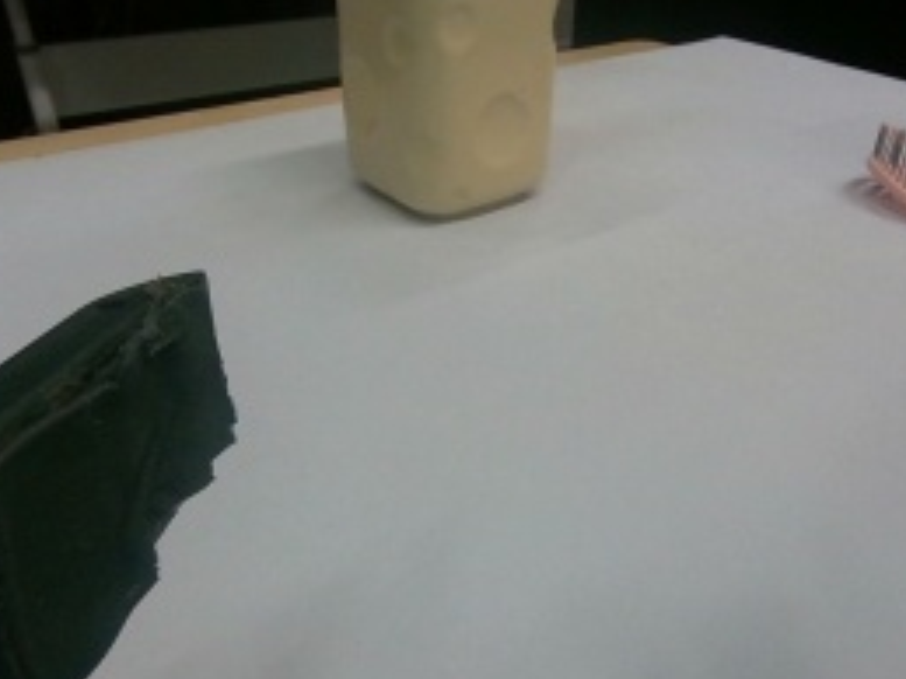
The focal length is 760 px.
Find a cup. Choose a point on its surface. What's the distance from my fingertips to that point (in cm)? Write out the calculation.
Where the fingertips would meet: at (585, 327), depth ≈ 11.4 cm
Cup: at (446, 8), depth ≈ 30.5 cm
Ahead = object depth − fingertip depth = 30.5 − 11.4 = 19.1 cm
Right of the fingertips ≈ -4.0 cm
Down from the fingertips ≈ -11.5 cm
Straight-line distance = √(ahead² + right² + down²) = √(19.1² + (-4.0)² + (-11.5)²) = 22.7 cm
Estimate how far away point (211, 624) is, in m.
0.171
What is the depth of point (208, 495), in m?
0.204
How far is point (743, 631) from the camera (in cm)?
17.7
